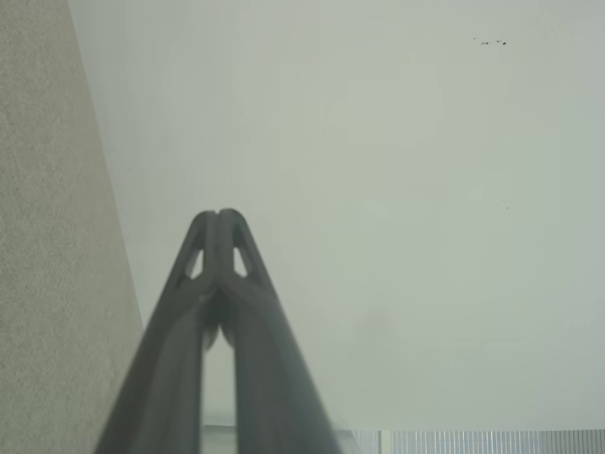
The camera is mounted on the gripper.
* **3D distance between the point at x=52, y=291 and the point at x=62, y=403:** 86 millimeters
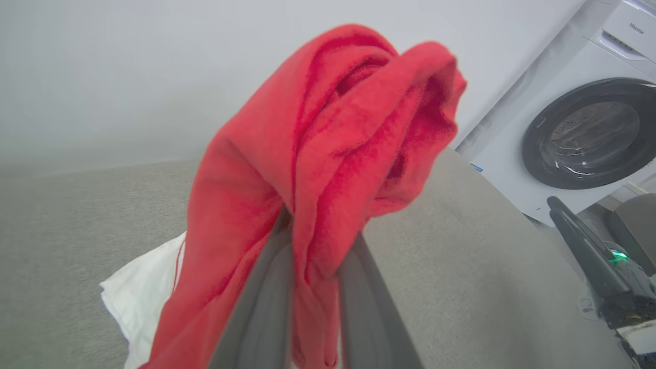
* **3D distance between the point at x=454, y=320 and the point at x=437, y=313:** 27 millimeters
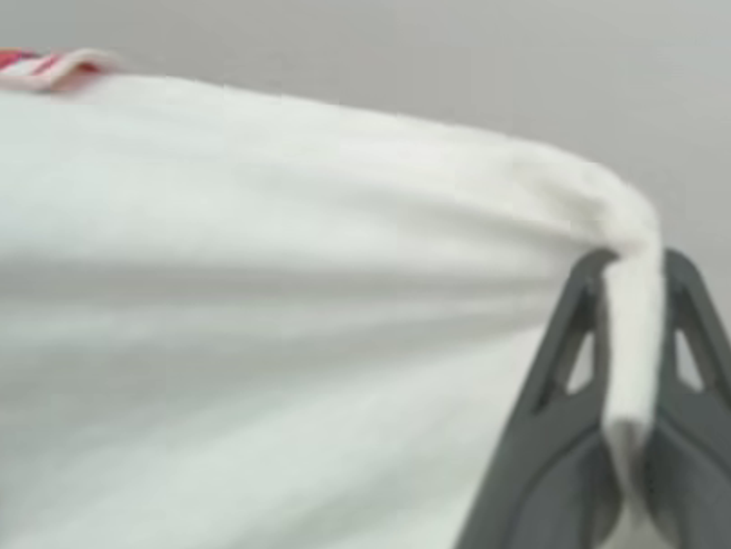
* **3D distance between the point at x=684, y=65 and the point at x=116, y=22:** 382 millimeters
